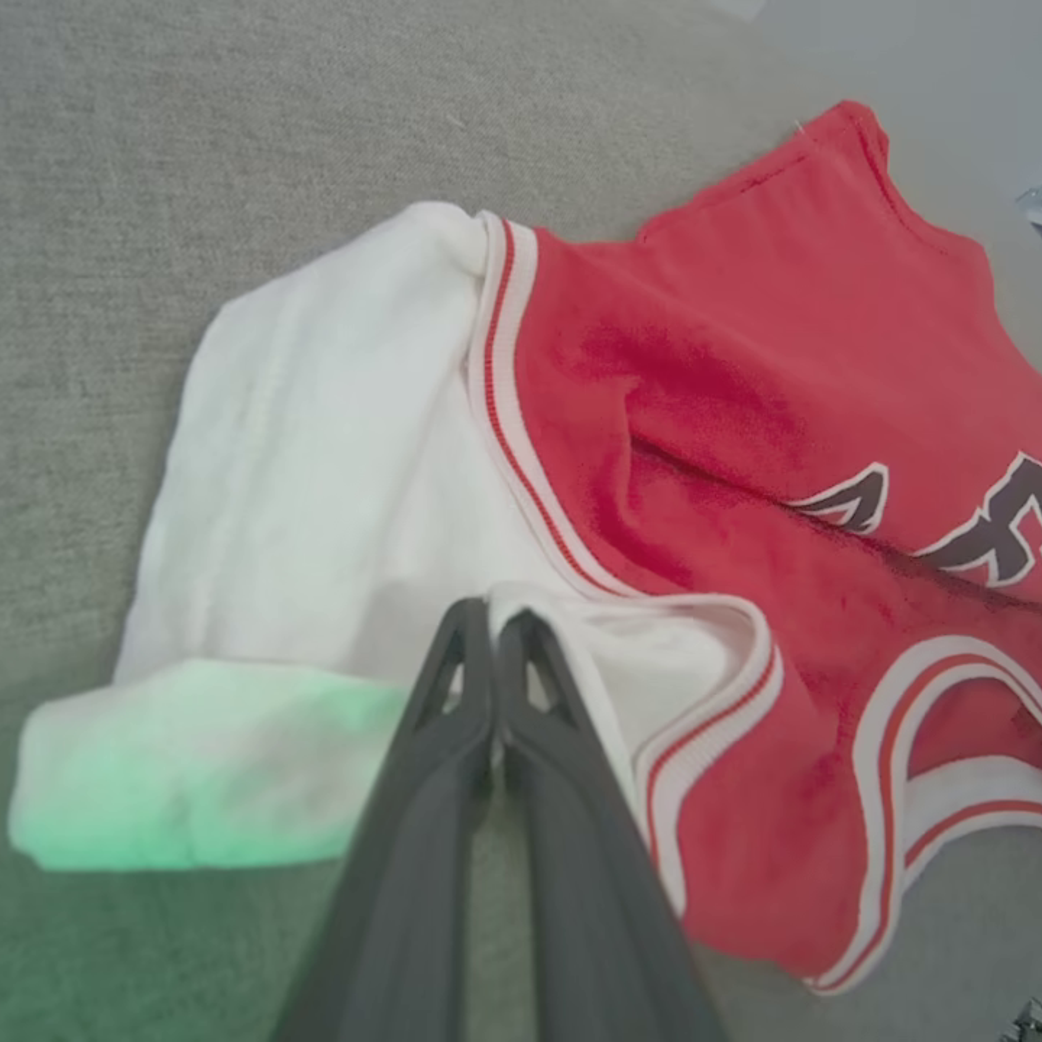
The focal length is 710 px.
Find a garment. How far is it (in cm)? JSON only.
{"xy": [704, 436], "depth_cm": 17.4}
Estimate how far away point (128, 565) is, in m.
0.11
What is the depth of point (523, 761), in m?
0.07
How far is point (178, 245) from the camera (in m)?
0.14
